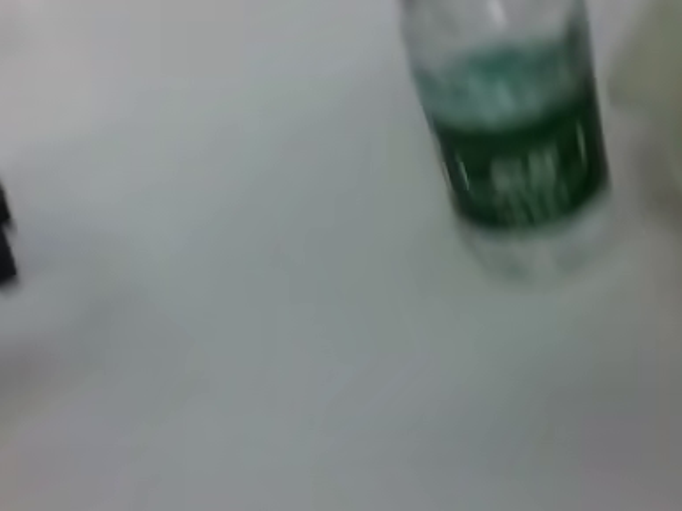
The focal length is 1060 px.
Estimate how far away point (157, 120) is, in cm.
55.8
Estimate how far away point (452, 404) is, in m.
0.374
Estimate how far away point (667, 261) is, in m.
0.394
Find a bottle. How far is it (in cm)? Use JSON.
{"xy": [508, 101], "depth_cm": 33.7}
